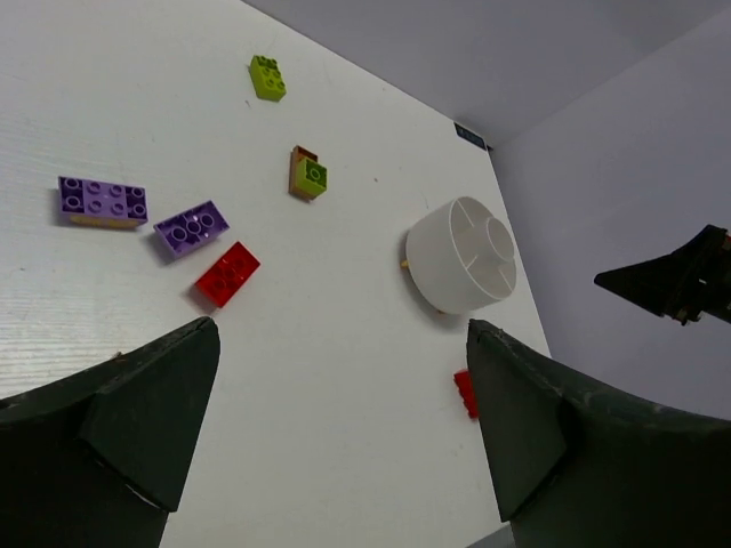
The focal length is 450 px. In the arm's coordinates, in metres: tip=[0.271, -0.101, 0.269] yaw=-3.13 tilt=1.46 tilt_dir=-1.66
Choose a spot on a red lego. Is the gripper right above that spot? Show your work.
Red lego: pixel (237, 265)
Where the gripper would land: (105, 439)
Error right in the picture ≈ 0.065 m
Error up in the picture ≈ 0.161 m
Picture right, in the arm's axes = (cos(yaw), sin(yaw)) = (cos(-3.13), sin(-3.13)) = (-1.000, -0.012)
Picture up, in the arm's axes = (-sin(yaw), cos(yaw)) = (0.012, -1.000)
Move = error right · picture right + error up · picture up = 0.065 · (-1.000, -0.012) + 0.161 · (0.012, -1.000) = (-0.063, -0.162) m
Target = tip + move = (0.271, -0.101) + (-0.063, -0.162) = (0.208, -0.263) m
Length of the move = √((-0.063)² + (-0.162)²) = 0.174 m
Lined up (within 0.02 m)? 0.174 ≥ 0.02, so no
